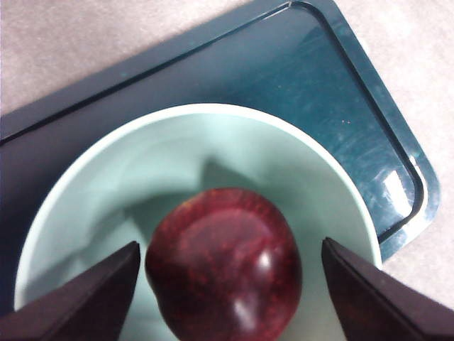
Question: Relative to the gripper's fingertips, which is farther away, the bowl @ (174, 153) or the red apple?
Answer: the bowl

Question: In this photo, with respect to the bowl @ (174, 153), does the tray @ (289, 60) appear left or right?
Answer: right

Question: Okay, so there's the tray @ (289, 60). Is the red apple closer to the camera than that, or farther?
Answer: closer

Question: To head to the bowl @ (174, 153), should the tray @ (289, 60) move down or up in the image?
Answer: down

